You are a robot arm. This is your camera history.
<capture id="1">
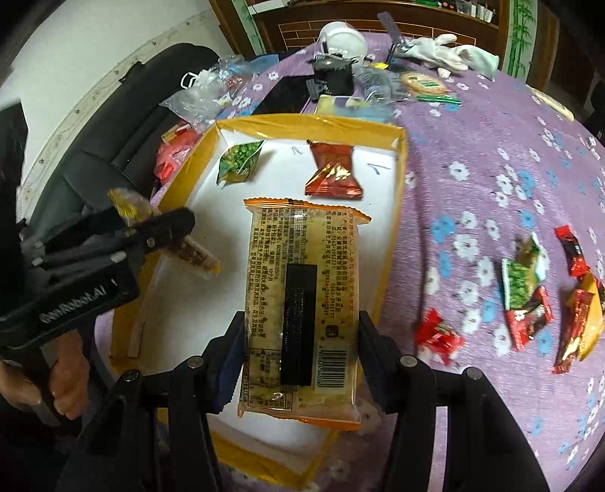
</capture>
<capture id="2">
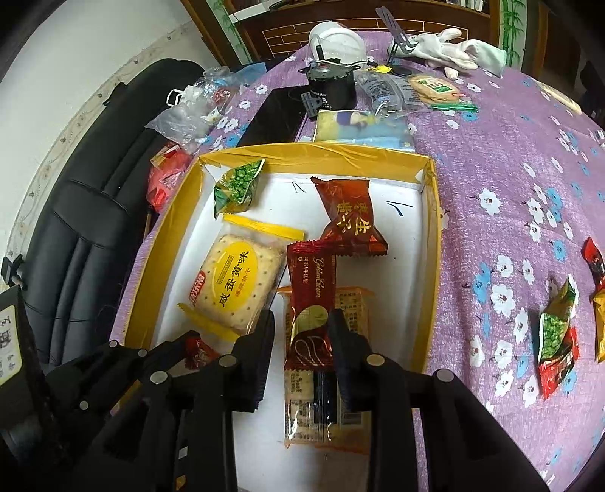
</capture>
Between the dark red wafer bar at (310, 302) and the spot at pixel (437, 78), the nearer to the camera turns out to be the dark red wafer bar at (310, 302).
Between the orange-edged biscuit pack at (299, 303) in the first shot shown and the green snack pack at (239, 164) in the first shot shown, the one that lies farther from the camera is the green snack pack.
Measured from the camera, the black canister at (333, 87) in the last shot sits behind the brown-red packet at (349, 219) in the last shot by 61 millimetres.
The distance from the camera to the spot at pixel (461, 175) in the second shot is 176 millimetres.
